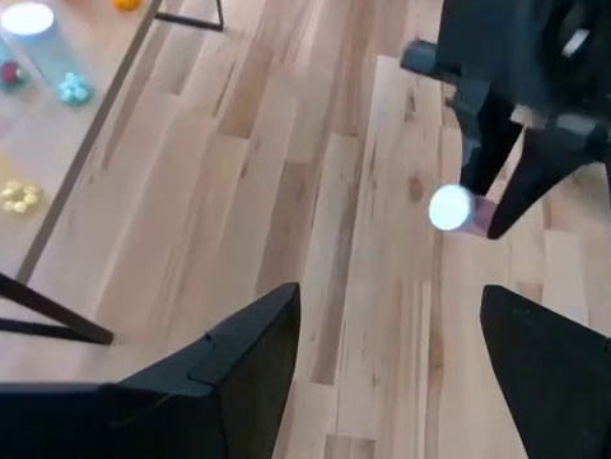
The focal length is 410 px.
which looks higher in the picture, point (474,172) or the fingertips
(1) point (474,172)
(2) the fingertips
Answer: (1)
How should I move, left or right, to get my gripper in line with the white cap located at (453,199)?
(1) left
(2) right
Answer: (2)
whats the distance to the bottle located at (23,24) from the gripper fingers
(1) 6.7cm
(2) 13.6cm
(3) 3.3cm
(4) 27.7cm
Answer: (4)
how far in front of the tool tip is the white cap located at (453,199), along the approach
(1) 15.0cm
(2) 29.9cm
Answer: (1)
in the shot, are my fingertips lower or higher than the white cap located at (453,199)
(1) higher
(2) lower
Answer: (2)
